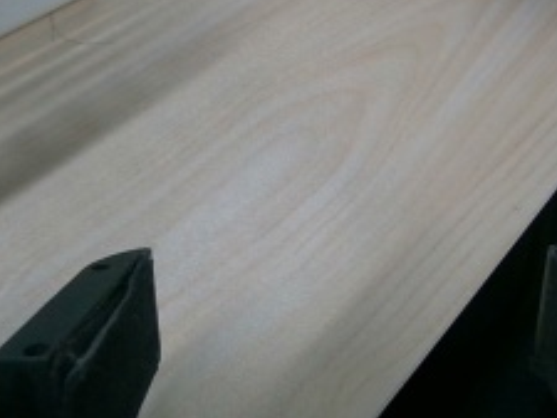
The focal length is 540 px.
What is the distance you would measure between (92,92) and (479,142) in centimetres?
11.1

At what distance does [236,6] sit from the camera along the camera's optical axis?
6.79 inches

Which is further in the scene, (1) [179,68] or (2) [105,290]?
(1) [179,68]

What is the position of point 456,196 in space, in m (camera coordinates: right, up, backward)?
(0.050, 0.003, -0.148)

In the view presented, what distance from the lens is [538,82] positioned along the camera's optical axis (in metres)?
0.175

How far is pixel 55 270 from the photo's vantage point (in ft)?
0.401

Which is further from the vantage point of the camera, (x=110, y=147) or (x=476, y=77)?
(x=476, y=77)

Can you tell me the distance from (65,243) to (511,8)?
169 millimetres

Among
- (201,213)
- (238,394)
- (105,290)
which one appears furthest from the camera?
(201,213)

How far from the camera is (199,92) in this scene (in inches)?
6.04

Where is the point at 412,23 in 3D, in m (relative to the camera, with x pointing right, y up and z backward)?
(0.045, 0.062, -0.180)

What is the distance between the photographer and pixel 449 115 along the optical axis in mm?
162

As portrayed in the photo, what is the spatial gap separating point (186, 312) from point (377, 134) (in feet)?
0.245

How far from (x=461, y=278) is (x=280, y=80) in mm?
76

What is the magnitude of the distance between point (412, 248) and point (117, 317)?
0.274ft

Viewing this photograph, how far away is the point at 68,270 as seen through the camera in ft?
0.402

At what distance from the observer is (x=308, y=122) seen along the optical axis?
0.153 meters

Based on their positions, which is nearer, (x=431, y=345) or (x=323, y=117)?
(x=431, y=345)

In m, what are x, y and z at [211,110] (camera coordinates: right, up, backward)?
(-0.018, 0.027, -0.151)

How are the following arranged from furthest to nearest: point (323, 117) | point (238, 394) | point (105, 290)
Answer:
point (323, 117) > point (238, 394) > point (105, 290)

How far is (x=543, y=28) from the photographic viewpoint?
0.190m

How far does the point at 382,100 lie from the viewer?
0.530ft

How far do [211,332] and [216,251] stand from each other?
0.020 m
